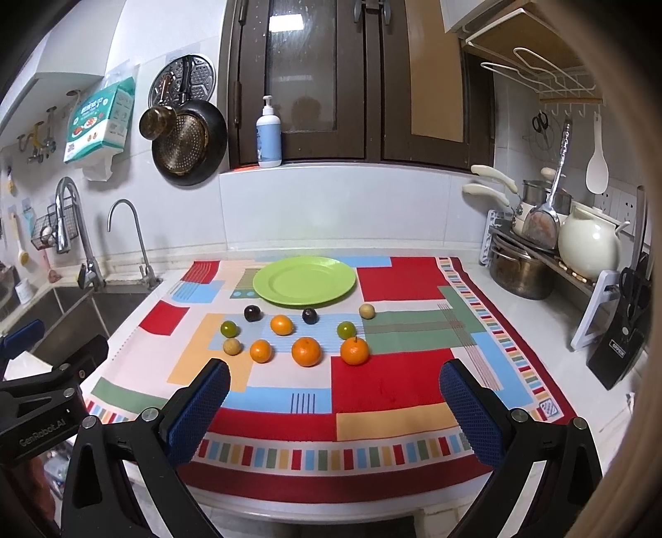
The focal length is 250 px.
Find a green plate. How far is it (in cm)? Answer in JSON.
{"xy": [304, 280], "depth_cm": 55.5}
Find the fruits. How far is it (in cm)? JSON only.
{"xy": [305, 352], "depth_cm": 32.6}
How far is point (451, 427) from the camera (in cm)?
23.8
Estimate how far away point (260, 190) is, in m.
0.567
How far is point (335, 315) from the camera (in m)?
0.446
